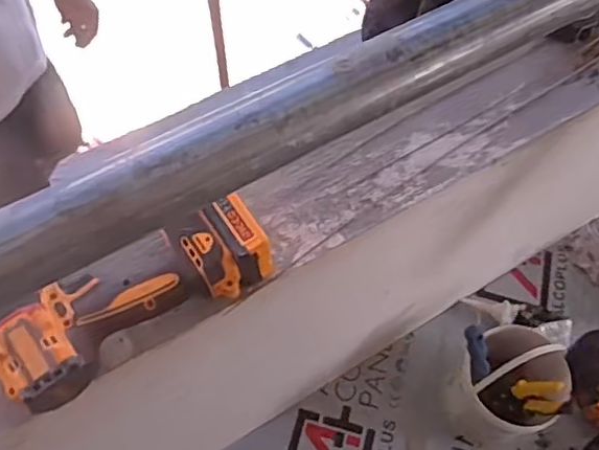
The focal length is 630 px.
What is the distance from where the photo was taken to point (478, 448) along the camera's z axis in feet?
3.771

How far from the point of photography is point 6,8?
917 millimetres

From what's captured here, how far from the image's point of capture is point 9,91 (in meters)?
1.010

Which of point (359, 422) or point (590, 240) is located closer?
point (359, 422)

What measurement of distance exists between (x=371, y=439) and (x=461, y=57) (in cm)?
91.1

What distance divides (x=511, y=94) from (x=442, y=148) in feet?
0.349

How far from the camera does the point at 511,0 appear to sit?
0.402m

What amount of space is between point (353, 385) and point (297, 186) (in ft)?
2.171

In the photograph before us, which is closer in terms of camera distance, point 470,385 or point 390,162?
point 390,162

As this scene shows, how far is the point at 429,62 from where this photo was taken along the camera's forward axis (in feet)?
1.272

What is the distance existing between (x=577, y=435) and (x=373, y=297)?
457 mm

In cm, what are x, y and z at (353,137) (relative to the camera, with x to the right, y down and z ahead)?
(5.7, -9.2, 65.8)

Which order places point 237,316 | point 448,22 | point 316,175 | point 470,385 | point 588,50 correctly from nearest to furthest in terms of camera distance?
point 448,22 → point 316,175 → point 588,50 → point 470,385 → point 237,316

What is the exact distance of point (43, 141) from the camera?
123.0cm

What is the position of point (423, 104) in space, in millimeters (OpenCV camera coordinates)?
(133, -129, 666)

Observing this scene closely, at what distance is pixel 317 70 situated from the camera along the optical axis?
0.374m

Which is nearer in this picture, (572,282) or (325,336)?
(325,336)

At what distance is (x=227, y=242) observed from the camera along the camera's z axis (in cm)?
52.6

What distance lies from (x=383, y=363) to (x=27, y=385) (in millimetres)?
832

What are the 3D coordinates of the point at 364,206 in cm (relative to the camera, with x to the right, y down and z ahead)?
(6.5, -1.8, 62.8)

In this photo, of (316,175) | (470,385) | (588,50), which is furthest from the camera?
(470,385)

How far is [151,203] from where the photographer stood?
34.3 cm

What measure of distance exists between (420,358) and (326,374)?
214mm
